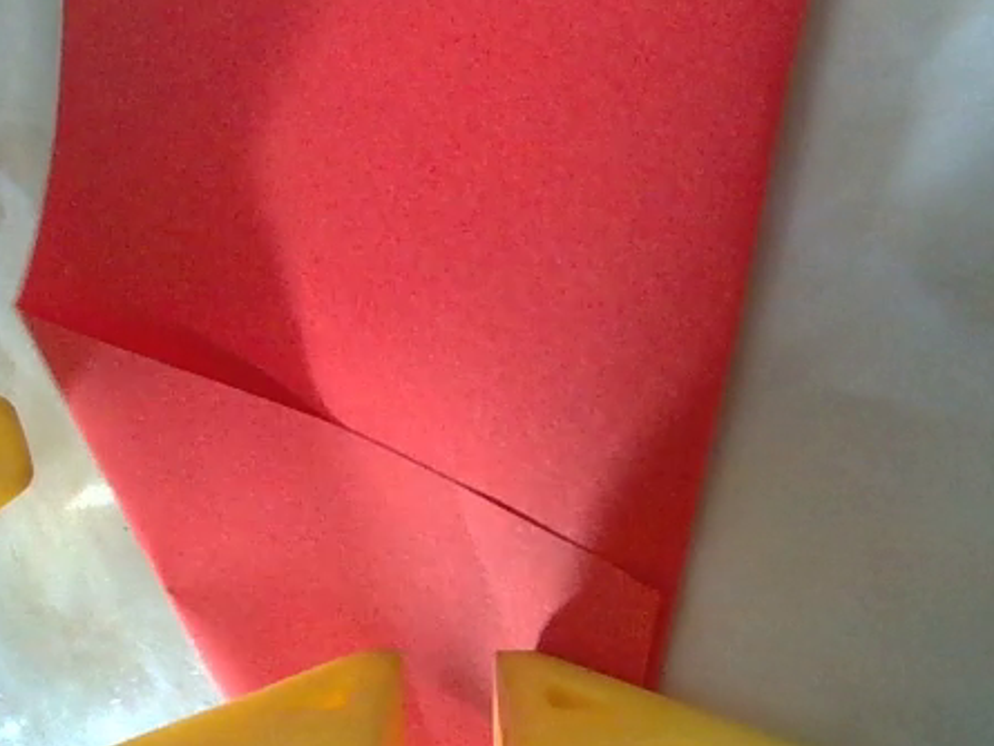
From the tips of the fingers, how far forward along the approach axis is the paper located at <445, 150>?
1.9 centimeters
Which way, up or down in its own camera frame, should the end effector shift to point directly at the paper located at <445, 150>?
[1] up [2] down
[1]
